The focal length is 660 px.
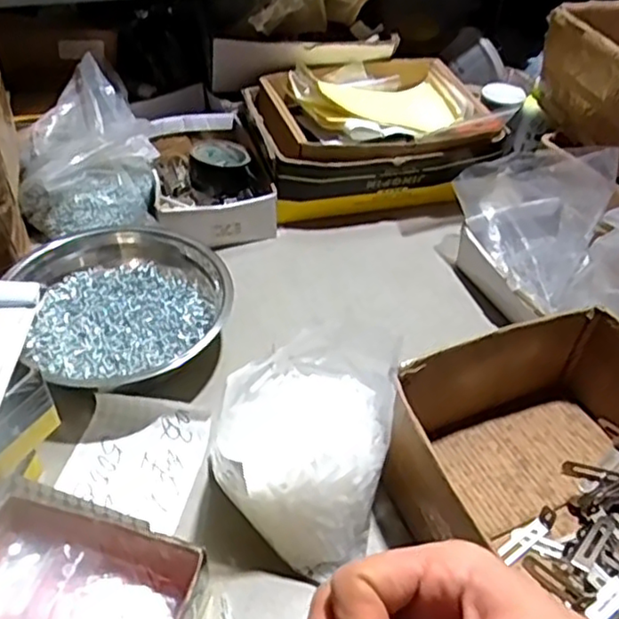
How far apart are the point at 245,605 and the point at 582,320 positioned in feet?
1.370

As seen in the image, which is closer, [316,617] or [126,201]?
[316,617]

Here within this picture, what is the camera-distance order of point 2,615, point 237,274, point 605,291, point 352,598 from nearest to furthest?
point 352,598
point 2,615
point 605,291
point 237,274

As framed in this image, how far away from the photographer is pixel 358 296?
2.736 ft

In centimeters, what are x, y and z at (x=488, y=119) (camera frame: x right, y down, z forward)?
(23.9, -25.4, 88.3)

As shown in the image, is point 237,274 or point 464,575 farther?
point 237,274

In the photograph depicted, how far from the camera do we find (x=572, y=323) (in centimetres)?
66.2

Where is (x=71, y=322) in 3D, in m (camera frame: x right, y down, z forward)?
(-0.267, 0.014, 0.741)

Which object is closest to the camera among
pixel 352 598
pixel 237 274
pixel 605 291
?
pixel 352 598

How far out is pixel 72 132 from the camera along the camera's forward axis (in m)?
0.862

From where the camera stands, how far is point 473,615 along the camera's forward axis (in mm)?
248

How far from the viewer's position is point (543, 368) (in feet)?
2.268

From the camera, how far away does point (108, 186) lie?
86.6 centimetres

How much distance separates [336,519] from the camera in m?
0.540

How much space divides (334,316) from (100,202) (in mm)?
338

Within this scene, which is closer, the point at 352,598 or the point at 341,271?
the point at 352,598

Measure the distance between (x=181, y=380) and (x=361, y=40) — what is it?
0.616 meters

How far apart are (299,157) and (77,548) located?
533mm

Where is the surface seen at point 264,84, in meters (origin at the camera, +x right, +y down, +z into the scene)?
(-0.067, -0.334, 0.983)

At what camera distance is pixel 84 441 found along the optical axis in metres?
0.658

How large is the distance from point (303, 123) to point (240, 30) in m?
0.158

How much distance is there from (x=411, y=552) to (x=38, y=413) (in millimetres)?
388

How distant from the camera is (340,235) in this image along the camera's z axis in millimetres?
930
